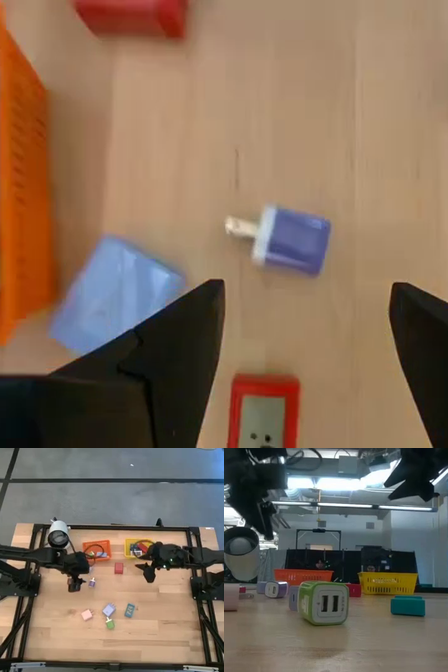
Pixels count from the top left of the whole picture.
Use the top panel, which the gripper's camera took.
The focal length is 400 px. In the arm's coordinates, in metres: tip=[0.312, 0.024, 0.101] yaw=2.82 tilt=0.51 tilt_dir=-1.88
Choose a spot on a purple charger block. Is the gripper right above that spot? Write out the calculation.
Purple charger block: at (290, 240)
Spot straight below the gripper: (289, 296)
Gap right in the picture ≈ -0.001 m
Gap up in the picture ≈ 0.027 m
Picture right, in the arm's axes = (cos(yaw), sin(yaw)) = (cos(2.82), sin(2.82)) = (-0.949, 0.316)
Picture up, in the arm's axes = (-sin(yaw), cos(yaw)) = (-0.316, -0.949)
Move = gap right · picture right + gap up · picture up = -0.001 · (-0.949, 0.316) + 0.027 · (-0.316, -0.949) = (-0.008, -0.026) m
Target = tip + move = (0.312, 0.024) + (-0.008, -0.026) = (0.304, -0.002) m
Distance to move = √((-0.008)² + (-0.026)²) = 0.027 m
Lined up (within 0.02 m)? 0.027 ≥ 0.02, so no
